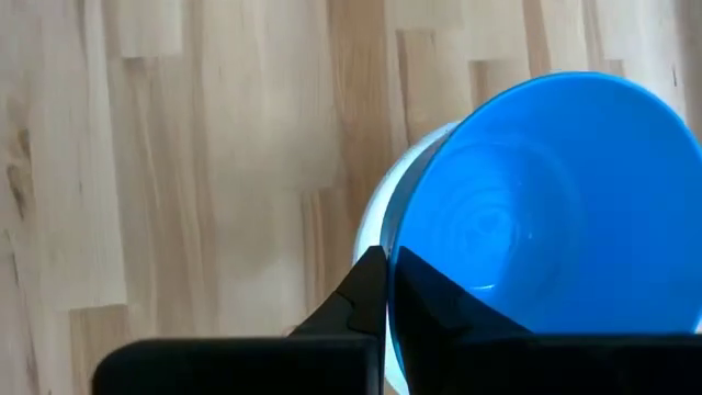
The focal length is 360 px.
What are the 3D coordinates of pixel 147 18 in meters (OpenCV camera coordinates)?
(-0.128, -0.110, 0.213)

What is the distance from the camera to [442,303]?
6.9 cm

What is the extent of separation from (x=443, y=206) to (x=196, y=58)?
17.6 centimetres

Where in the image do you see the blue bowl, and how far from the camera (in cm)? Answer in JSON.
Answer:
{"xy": [548, 209], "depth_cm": 15.1}

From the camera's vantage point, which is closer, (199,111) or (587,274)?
(587,274)

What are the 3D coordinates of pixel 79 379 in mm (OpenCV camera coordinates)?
(-162, 104, 205)

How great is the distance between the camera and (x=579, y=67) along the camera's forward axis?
250 millimetres

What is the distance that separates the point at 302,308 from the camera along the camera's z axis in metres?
0.222

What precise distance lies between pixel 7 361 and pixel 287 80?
0.228 meters

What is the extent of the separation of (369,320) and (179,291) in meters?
0.189

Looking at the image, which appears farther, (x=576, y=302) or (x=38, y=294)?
(x=38, y=294)

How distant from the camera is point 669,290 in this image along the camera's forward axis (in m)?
0.127

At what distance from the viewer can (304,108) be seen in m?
0.225

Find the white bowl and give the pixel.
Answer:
(377, 224)

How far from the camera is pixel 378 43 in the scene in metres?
0.232

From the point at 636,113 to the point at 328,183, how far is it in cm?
15.6

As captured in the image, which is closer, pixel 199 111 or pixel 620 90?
pixel 620 90

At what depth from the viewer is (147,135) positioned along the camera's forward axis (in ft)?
0.695

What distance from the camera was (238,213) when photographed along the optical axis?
218mm
